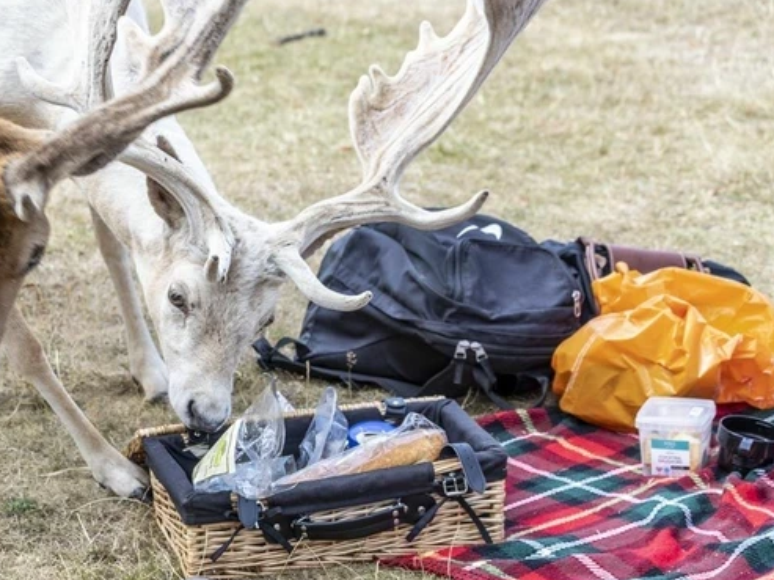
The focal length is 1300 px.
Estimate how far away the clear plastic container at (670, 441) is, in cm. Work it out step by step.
Endpoints: (634, 424), (713, 424)
Actual size ≈ 26.0 cm
Apparent size = 713 − 634 = 79 px
Distance = focal length × actual size ÷ apparent size = 1300 × 26.0 ÷ 79 = 427.8 cm
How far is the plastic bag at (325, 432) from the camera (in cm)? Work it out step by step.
Endpoints: (334, 388), (301, 467)
Actual size ≈ 26.3 cm
Apparent size = √((334 − 301)² + (467 − 388)²) = 86 px
Distance = focal length × actual size ÷ apparent size = 1300 × 26.3 ÷ 86 = 397.6 cm
